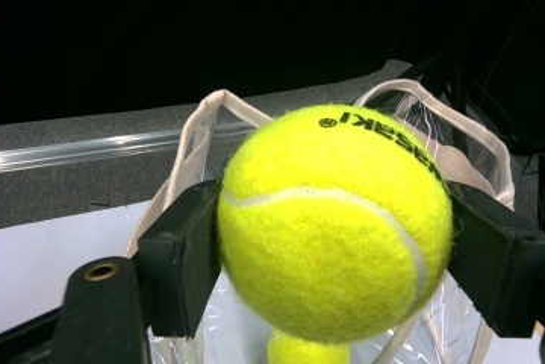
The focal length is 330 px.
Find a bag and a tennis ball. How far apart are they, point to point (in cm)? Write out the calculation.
Bag: pixel (444, 335), depth ≈ 31.8 cm
Tennis ball: pixel (335, 213), depth ≈ 7.0 cm
Offset in the image plane ≈ 19.4 cm
Depth offset = 31.8 - 7.0 = 24.8 cm
Straight-line distance = √(offset in the image plane² + depth offset²) = √(19.4² + 24.8²) = 31.5 cm
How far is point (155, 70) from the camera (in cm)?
108.2
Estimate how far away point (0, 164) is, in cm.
110.6
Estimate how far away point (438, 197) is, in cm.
7.9
